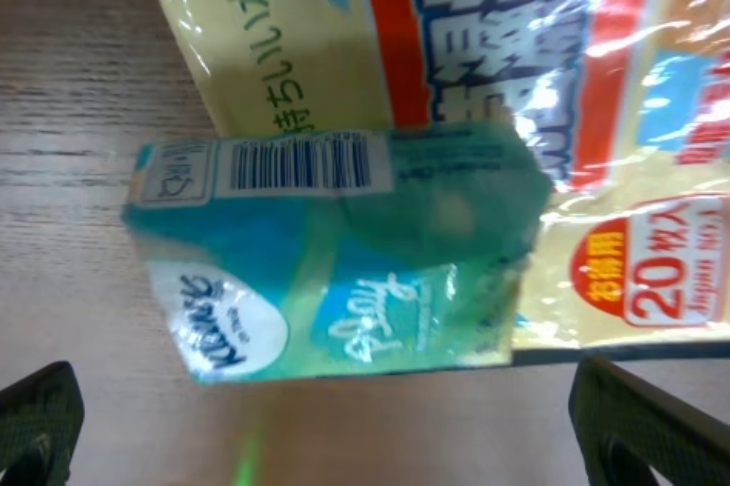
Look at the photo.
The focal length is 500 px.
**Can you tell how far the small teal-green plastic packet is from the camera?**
~84 mm

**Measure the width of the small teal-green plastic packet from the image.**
~67 mm

